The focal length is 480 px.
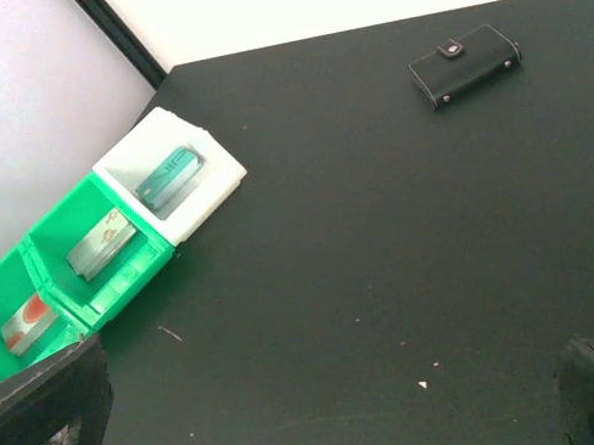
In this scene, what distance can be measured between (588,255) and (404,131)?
233mm

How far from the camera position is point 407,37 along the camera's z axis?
2.022 ft

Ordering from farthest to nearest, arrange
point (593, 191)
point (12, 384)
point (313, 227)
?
point (313, 227)
point (593, 191)
point (12, 384)

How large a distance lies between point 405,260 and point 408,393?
115 millimetres

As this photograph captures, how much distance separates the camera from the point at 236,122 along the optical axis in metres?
0.69

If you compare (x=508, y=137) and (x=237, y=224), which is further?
(x=237, y=224)

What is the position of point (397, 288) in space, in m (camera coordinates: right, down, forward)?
(0.088, 0.057, 0.414)

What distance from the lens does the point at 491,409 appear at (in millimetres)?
328

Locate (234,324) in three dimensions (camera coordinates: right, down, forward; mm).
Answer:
(-61, 100, 479)

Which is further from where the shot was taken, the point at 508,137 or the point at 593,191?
the point at 508,137

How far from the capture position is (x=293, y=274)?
1.569 feet

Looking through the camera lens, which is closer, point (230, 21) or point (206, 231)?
point (206, 231)

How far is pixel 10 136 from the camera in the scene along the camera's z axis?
0.73 m

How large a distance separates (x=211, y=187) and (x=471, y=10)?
39.8 centimetres

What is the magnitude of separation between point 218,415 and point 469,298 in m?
0.24

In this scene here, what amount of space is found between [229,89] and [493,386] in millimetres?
590

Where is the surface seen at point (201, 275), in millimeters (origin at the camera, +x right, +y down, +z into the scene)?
(-106, 58, 540)

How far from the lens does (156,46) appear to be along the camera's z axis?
2.927 ft

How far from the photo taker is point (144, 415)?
0.47m

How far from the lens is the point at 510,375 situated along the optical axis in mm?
333

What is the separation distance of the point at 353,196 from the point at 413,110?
0.419ft

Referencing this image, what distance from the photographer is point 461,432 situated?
1.078ft

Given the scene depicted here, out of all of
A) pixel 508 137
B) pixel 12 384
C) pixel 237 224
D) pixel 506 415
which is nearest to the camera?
pixel 12 384
